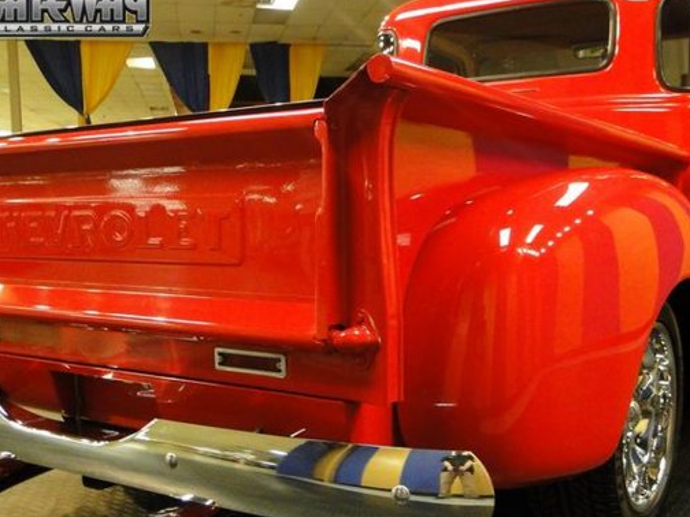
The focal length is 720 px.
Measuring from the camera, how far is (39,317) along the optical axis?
1820 millimetres

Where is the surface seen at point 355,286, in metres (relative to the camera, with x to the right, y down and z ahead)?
(0.02, 0.05, 1.38)

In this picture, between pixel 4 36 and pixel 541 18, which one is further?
pixel 4 36

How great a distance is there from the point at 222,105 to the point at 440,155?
41.4ft

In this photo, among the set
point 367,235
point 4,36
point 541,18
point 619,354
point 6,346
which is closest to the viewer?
point 367,235

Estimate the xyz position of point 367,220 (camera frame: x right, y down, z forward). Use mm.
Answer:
(43, -70, 1346)

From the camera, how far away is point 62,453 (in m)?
1.64

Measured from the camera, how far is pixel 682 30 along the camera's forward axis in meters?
2.78

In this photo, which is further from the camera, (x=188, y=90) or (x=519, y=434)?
(x=188, y=90)

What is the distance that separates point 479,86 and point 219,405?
906mm

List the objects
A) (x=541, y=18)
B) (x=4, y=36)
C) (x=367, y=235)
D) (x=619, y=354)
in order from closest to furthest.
(x=367, y=235)
(x=619, y=354)
(x=541, y=18)
(x=4, y=36)

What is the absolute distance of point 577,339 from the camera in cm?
151

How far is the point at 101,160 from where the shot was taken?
1756mm

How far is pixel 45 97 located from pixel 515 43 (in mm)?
18180

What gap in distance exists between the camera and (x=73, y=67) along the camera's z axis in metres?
12.7

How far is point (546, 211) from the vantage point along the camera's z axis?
1.53 meters

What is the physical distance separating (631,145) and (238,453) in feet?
4.65

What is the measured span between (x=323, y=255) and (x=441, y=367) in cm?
33

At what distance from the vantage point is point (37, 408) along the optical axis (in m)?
2.01

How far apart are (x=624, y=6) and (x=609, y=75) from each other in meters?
0.27

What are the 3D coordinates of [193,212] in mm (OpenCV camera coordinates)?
(-341, -103, 1629)

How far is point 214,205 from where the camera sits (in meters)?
1.60

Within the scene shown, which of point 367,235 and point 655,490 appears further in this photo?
point 655,490
